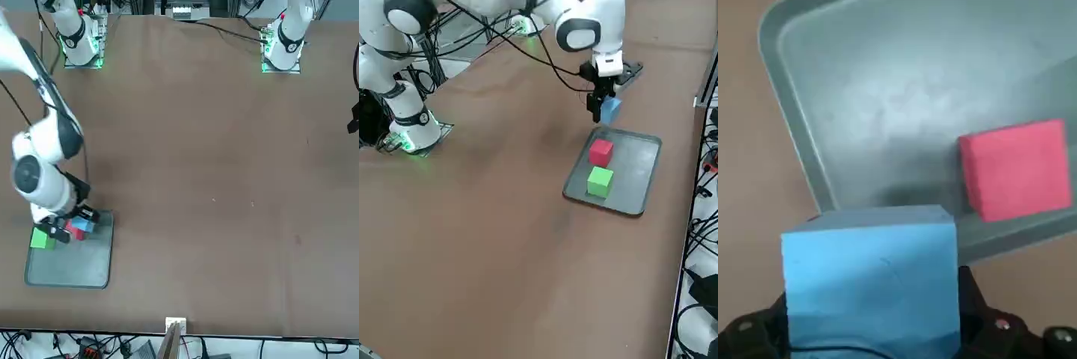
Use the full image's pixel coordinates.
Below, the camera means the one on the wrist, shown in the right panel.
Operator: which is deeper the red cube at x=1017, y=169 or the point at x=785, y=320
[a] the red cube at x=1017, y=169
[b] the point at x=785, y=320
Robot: [a]
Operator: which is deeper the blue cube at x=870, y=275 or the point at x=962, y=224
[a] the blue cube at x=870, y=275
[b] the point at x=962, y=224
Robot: [b]
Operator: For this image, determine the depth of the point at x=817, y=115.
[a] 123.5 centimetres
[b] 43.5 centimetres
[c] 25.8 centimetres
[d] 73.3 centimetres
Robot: [c]
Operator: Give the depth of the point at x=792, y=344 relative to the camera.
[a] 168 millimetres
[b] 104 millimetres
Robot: [b]
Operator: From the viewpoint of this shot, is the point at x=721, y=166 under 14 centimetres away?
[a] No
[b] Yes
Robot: [a]
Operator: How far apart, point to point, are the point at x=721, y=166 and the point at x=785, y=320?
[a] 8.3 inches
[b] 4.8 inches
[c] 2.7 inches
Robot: [a]
